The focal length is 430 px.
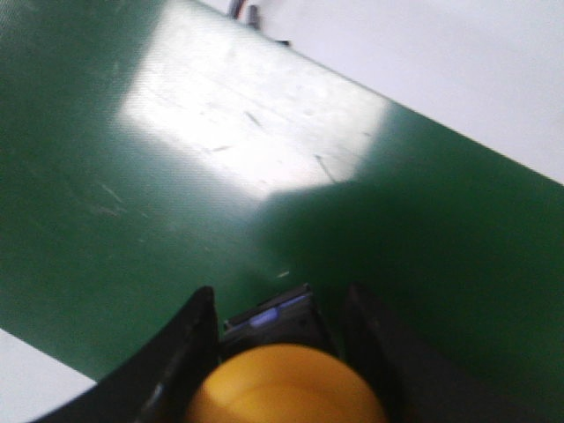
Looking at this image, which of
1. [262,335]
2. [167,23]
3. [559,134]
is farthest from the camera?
[559,134]

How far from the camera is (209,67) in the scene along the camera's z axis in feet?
0.540

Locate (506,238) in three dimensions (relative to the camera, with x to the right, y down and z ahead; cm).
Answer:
(8.2, 1.3, 15.8)

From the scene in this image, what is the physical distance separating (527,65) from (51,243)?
9.42 inches

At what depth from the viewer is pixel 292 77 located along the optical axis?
16.2 cm

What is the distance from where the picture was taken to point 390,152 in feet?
0.526

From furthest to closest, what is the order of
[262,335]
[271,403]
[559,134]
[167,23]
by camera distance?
[559,134], [167,23], [262,335], [271,403]

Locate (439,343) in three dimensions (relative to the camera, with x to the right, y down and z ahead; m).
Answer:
(0.059, 0.052, 0.160)

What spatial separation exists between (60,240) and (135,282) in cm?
3.4

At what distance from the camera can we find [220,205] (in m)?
0.165

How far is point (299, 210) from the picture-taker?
163 millimetres

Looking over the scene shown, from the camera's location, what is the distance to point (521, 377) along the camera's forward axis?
0.520 ft

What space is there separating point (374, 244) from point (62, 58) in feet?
0.456

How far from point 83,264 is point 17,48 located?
3.46 inches

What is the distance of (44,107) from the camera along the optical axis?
16.9cm

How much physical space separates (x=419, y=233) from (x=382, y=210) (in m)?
0.016

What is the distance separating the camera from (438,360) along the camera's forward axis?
3.06 inches

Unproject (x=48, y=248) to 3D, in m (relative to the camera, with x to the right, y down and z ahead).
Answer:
(-0.089, 0.018, 0.169)

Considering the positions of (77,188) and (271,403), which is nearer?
(271,403)

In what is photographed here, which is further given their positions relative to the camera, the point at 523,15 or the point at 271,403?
the point at 523,15

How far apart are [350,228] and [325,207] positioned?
0.48 inches

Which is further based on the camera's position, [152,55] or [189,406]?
[152,55]

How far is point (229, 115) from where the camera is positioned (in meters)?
0.164
